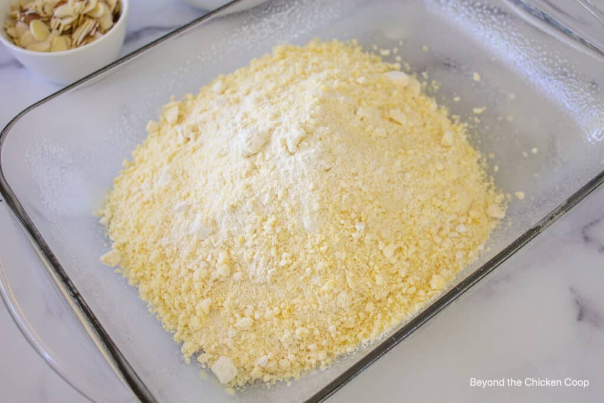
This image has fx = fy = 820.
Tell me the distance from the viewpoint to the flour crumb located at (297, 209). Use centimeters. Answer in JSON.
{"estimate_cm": 48.2}
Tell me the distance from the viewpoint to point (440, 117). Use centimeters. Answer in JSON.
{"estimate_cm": 56.2}
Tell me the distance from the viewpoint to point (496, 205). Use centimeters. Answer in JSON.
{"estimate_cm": 53.1}
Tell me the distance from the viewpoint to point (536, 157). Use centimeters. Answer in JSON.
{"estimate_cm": 55.2}
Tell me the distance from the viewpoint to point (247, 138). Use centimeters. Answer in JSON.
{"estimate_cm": 49.3}
